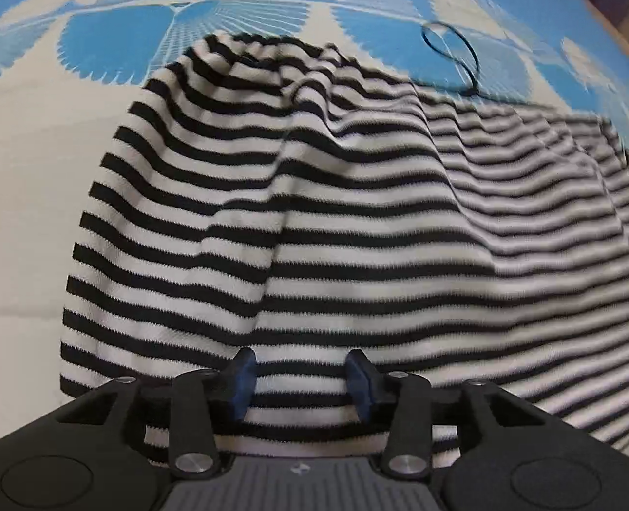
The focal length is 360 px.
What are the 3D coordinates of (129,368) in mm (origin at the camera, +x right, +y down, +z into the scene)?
(-80, 48, 137)

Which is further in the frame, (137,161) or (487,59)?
(487,59)

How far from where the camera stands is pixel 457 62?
339 mm

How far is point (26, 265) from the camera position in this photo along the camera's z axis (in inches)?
7.04

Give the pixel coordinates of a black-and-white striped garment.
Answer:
(363, 217)

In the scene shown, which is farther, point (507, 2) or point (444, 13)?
point (507, 2)

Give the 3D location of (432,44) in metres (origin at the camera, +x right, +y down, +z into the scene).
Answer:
(0.135, -0.241, 0.344)

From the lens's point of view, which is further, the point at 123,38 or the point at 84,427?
the point at 123,38

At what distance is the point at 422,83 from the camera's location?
306 millimetres

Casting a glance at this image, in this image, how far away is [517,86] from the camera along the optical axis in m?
0.35

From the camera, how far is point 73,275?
0.14m

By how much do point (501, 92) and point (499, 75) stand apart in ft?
0.12

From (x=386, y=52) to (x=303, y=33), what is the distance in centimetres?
8.4

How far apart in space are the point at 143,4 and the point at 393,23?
285 millimetres

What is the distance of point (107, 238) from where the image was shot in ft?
0.50

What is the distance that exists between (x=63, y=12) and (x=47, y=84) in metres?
0.16

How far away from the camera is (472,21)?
40.4 centimetres

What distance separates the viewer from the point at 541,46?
0.44 meters
